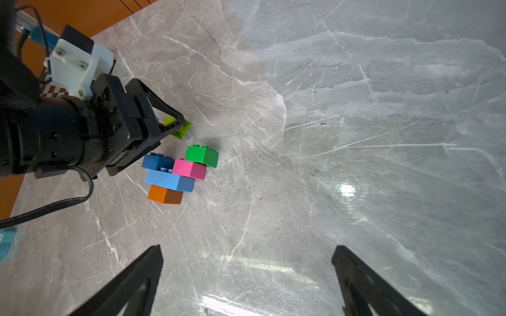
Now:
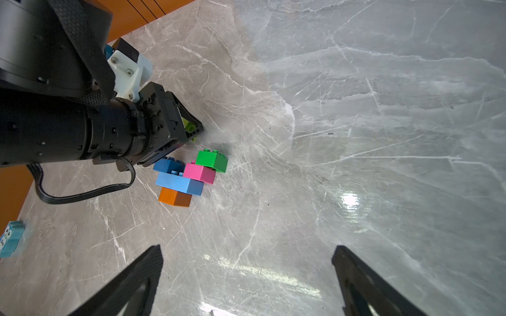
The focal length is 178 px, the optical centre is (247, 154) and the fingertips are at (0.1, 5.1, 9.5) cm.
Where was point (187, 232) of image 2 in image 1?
[179, 229]
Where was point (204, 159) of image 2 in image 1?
[193, 154]
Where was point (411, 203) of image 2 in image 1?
[405, 193]
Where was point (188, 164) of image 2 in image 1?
[177, 160]
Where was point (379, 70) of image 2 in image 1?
[373, 55]
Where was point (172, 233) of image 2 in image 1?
[164, 231]
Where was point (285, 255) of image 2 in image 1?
[278, 249]
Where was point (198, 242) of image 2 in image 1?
[190, 239]
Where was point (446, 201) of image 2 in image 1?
[441, 189]
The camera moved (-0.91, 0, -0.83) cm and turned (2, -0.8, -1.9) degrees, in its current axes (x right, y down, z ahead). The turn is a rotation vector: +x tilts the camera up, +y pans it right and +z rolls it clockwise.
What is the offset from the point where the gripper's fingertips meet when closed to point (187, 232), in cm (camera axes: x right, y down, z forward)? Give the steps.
Same point in image 1: (179, 229)
Lens distortion: small
Without the rotation = (179, 229) rotated by (-2, 0.8, 1.9) degrees = (178, 234)
Shift in x = 178 - 187 = -9 px, too small to triangulate
Estimated depth ~ 25.8 cm
Right of the camera ~ -8.7 cm
Down from the camera ~ 10.6 cm
Offset = (right, down, depth) - fingertips = (-8.7, 10.6, 25.8) - (0.1, 5.1, 9.5) = (-8.8, 5.5, 16.3) cm
Is that point where the fingertips would close? no
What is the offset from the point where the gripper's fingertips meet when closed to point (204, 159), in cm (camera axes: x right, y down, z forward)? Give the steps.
Same point in image 1: (193, 154)
Lens distortion: small
Without the rotation = (193, 154) rotated by (-2, 0.8, 1.9) degrees = (196, 158)
Shift in x = 196 - 204 = -8 px, too small to triangulate
Estimated depth ~ 24.5 cm
Right of the camera = (x - centre x) * depth / focal length = (204 - 247) * 24.5 / 178 = -5.9 cm
Down from the camera = (y - centre y) * depth / focal length = (159 - 154) * 24.5 / 178 = 0.7 cm
Offset = (right, down, depth) - fingertips = (-5.9, 0.7, 24.5) - (0.1, 5.1, 9.5) = (-6.0, -4.4, 15.0) cm
Is that point where the fingertips would close? no
